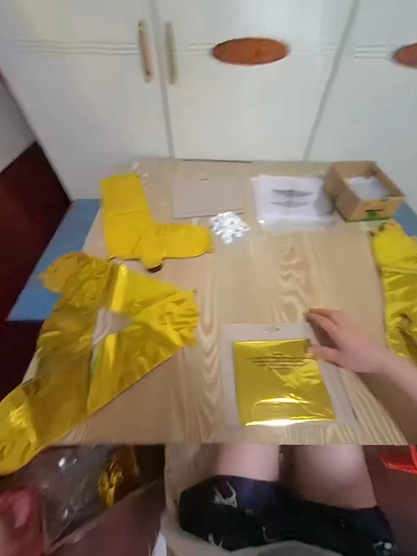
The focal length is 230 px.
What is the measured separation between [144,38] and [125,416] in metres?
0.86

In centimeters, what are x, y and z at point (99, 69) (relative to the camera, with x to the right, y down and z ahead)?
(-31.5, -60.1, 67.5)

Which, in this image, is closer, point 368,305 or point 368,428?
point 368,428

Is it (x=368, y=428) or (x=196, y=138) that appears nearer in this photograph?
(x=368, y=428)

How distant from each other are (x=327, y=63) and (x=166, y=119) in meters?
0.47

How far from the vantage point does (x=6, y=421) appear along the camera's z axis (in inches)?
13.85

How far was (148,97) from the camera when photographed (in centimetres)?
70.4

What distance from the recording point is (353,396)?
0.37 metres

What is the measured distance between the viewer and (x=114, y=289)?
0.48 metres

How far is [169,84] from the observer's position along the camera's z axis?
674 mm

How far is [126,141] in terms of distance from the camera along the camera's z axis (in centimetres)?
79.6

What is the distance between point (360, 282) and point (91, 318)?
549 mm

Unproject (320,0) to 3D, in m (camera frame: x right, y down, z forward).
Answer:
(0.267, -0.660, 0.556)

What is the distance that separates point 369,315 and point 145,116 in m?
0.83

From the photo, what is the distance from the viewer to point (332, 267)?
1.702 ft

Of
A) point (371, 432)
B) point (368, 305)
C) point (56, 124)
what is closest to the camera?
point (371, 432)

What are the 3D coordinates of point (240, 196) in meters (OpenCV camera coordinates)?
(0.095, -0.239, 0.688)

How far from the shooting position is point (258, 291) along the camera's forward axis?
491mm

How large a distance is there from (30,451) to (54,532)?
497 millimetres

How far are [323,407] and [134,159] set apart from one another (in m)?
0.90

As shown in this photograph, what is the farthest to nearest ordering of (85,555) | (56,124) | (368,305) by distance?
1. (56,124)
2. (85,555)
3. (368,305)

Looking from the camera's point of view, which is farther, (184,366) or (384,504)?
(384,504)

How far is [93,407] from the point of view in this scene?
1.155 feet
